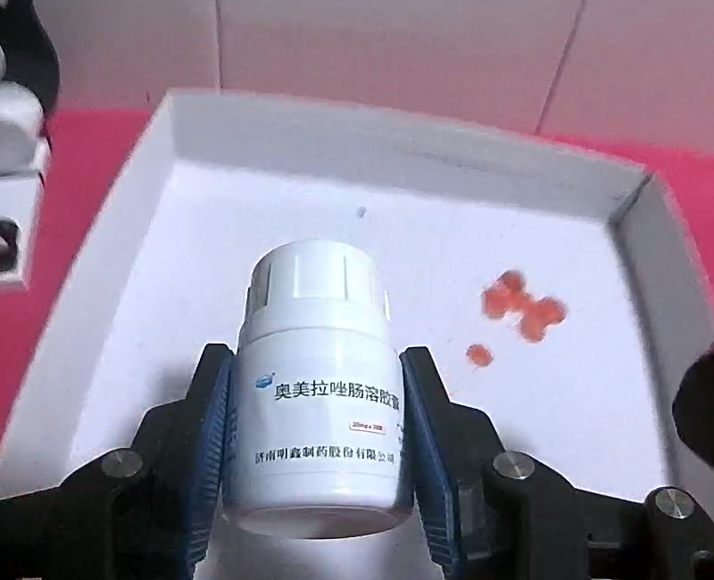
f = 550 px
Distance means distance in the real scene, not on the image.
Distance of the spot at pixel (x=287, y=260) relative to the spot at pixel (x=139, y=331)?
Roughly 118 millimeters in a straight line.
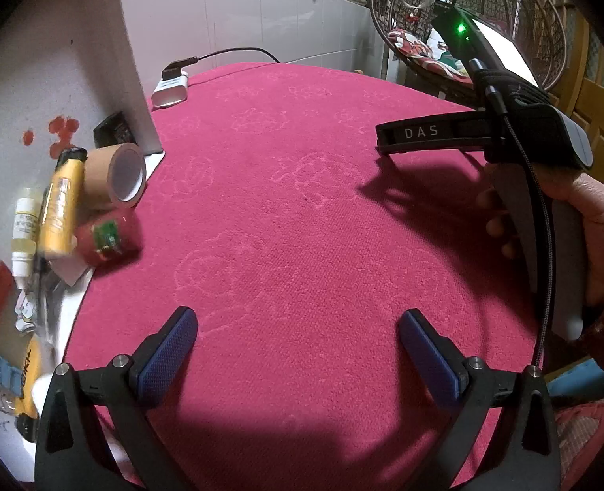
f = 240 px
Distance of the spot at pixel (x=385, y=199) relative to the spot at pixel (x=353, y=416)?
Roughly 137 millimeters in a straight line.
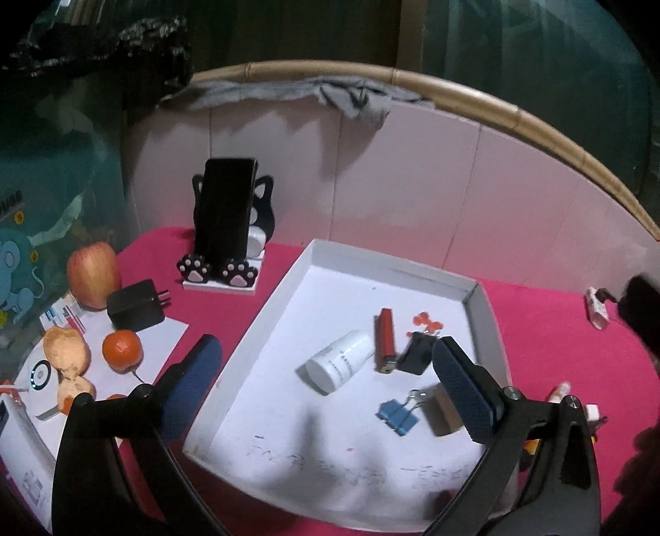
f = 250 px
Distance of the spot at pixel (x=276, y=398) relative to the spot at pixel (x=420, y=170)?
Roughly 331 millimeters in a straight line.
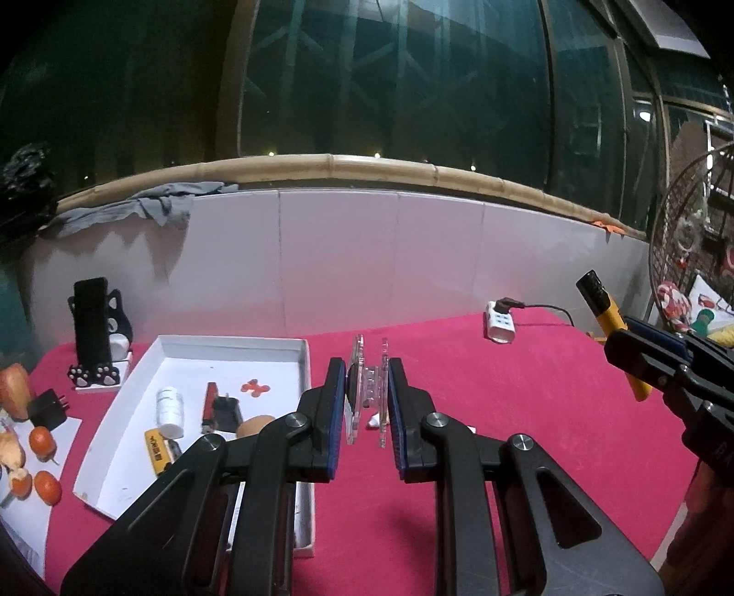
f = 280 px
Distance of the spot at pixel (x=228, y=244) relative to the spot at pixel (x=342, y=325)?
Roughly 246 millimeters in a straight line.
